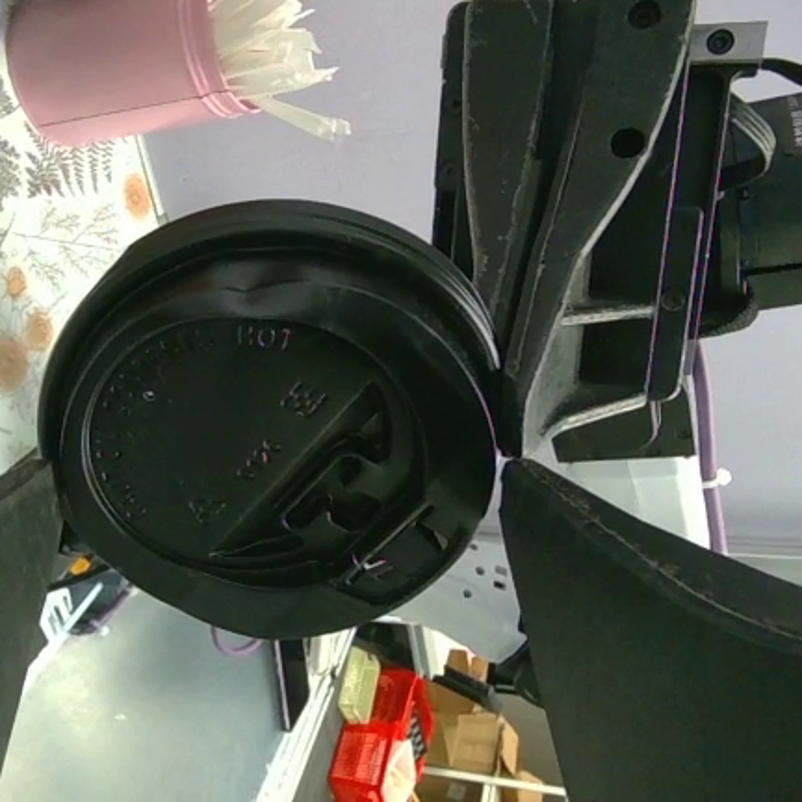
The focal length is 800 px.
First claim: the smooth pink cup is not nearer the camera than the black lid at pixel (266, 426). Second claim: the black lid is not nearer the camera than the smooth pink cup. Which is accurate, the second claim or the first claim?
the first claim

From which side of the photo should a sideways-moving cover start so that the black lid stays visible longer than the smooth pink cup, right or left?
left

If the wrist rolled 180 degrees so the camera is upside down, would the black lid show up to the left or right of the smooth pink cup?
left

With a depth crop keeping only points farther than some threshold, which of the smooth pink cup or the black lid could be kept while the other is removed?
the smooth pink cup

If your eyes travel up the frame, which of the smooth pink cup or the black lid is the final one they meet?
the smooth pink cup

